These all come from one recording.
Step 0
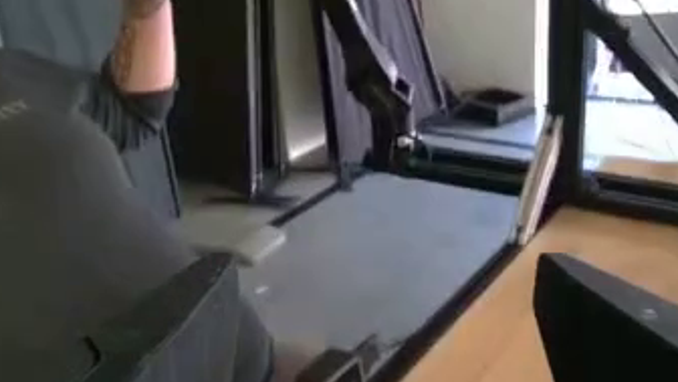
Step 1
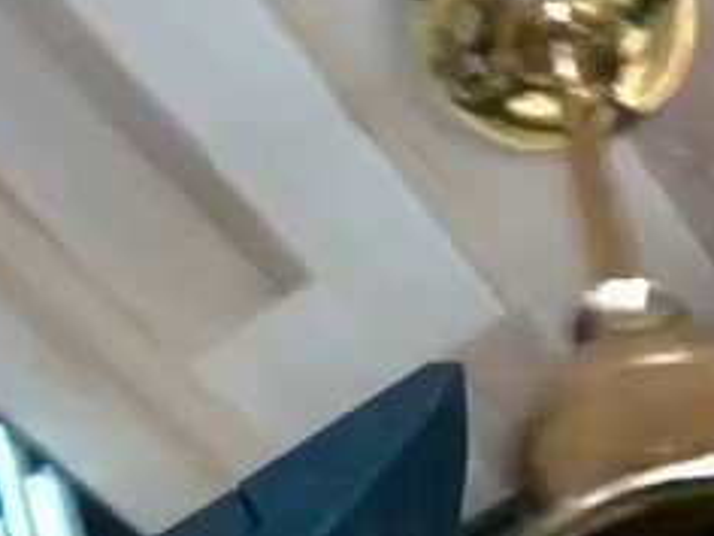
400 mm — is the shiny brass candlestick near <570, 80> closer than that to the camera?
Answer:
Yes
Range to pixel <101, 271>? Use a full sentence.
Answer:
As far as I can tell, pixel <101, 271> is 277 mm from the camera.
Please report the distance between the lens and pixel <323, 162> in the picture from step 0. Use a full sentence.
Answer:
The camera sees pixel <323, 162> in the picture from step 0 at a depth of 3374 mm.
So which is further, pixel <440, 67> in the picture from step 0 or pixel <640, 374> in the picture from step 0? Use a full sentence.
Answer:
Measured from the camera, the farther of pixel <440, 67> in the picture from step 0 and pixel <640, 374> in the picture from step 0 is pixel <440, 67> in the picture from step 0.
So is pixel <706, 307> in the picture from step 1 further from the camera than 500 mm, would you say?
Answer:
No
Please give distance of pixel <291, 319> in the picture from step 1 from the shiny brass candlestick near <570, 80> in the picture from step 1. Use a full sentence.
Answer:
Pixel <291, 319> in the picture from step 1 and the shiny brass candlestick near <570, 80> in the picture from step 1 sit about 102 mm from each other.
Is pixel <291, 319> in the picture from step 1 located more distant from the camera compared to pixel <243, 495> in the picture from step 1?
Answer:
Yes
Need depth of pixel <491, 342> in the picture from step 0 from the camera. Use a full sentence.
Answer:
Along the camera's viewing axis, pixel <491, 342> in the picture from step 0 is 556 mm out.
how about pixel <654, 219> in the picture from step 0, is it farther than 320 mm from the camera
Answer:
Yes
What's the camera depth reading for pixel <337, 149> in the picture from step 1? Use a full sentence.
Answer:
As far as I can tell, pixel <337, 149> in the picture from step 1 is 254 mm from the camera.
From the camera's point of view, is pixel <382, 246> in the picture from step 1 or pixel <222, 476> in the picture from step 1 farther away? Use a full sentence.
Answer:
When pixel <222, 476> in the picture from step 1 and pixel <382, 246> in the picture from step 1 are compared by camera distance, the farther is pixel <222, 476> in the picture from step 1.
